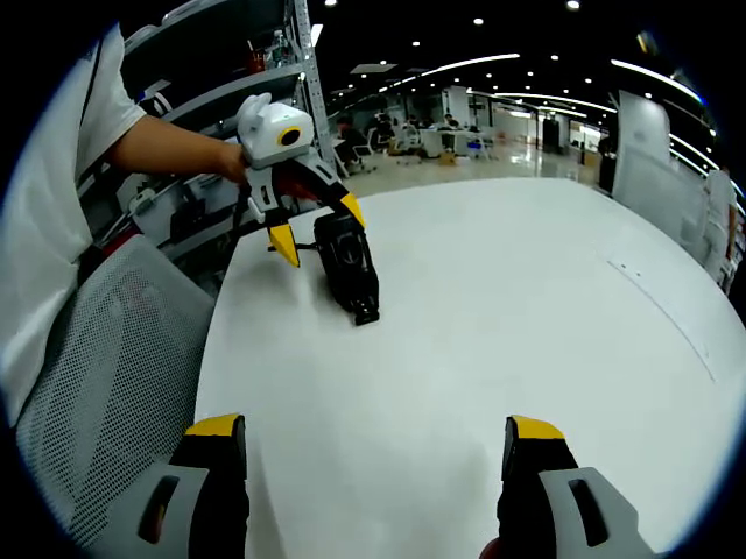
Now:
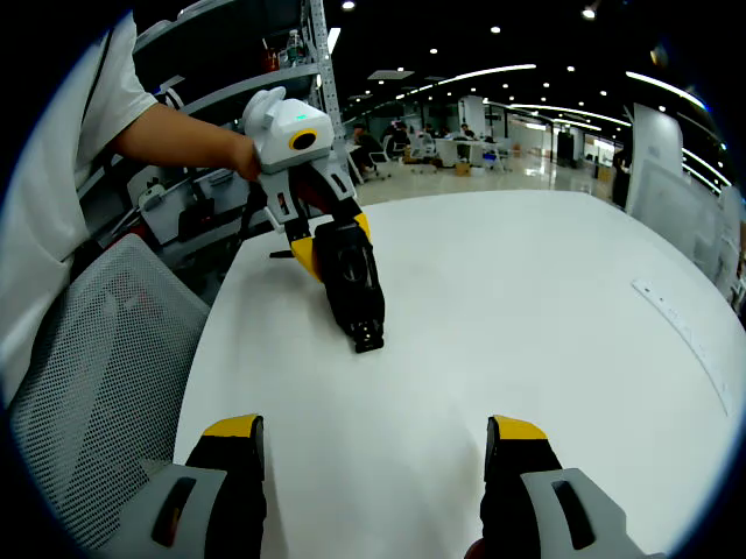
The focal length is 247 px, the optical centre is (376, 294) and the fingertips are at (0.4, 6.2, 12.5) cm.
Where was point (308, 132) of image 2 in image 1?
[293, 129]
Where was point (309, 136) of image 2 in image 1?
[294, 133]
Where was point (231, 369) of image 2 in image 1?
[240, 360]
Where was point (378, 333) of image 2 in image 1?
[374, 308]
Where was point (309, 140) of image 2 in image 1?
[294, 136]
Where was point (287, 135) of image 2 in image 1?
[275, 132]
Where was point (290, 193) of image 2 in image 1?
[272, 187]
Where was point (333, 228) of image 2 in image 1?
[331, 219]
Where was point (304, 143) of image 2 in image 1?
[290, 139]
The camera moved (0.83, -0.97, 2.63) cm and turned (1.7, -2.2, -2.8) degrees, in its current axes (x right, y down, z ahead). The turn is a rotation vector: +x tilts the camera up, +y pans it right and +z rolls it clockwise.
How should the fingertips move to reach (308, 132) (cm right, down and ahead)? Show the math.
In image 1: (293, 129)
Lens distortion: too large to triangulate
Depth ~ 18.8 cm
Right of the camera ~ -6.3 cm
Down from the camera ~ -15.1 cm
Offset = (right, down, depth) - fingertips = (-6.3, -15.1, 18.8) - (0.4, 6.2, 12.5) = (-6.7, -21.3, 6.3) cm
Between the fingers? no
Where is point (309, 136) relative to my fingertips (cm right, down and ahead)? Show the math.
In image 1: (294, 133)
Lens distortion: too large to triangulate
Depth ~ 19.4 cm
Right of the camera ~ -6.3 cm
Down from the camera ~ -15.0 cm
Offset = (right, down, depth) - fingertips = (-6.3, -15.0, 19.4) - (0.4, 6.2, 12.5) = (-6.7, -21.2, 6.9) cm
Between the fingers? no
